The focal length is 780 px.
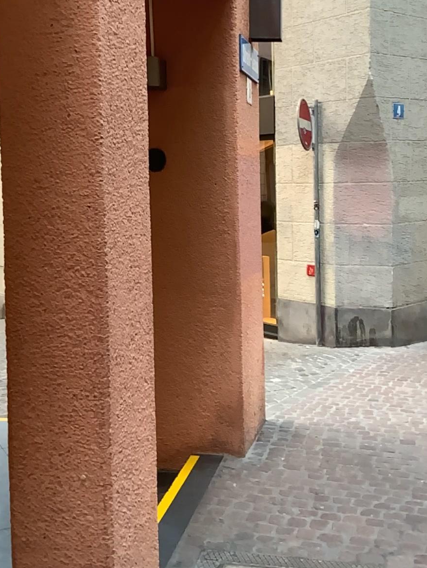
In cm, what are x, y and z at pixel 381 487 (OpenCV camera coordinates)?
(86, 103, 409)

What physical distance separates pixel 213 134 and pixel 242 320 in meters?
1.10

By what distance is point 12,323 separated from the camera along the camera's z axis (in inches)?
85.1

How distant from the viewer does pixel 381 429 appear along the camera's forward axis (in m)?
5.08

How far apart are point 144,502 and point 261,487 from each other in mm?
1908

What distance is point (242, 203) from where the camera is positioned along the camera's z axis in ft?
14.6

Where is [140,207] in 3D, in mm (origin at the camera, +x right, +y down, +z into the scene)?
(-218, -230, 2312)

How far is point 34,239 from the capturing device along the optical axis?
2.09 m

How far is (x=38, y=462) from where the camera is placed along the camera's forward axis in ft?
7.11

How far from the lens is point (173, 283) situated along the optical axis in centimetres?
461

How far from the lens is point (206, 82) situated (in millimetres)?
4344

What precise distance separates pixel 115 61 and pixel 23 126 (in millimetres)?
338

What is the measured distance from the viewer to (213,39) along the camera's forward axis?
14.1 feet

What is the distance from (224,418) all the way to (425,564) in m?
1.62

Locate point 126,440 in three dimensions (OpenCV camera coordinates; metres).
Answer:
(-0.24, 0.43, 2.22)

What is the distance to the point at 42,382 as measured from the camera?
2140 millimetres
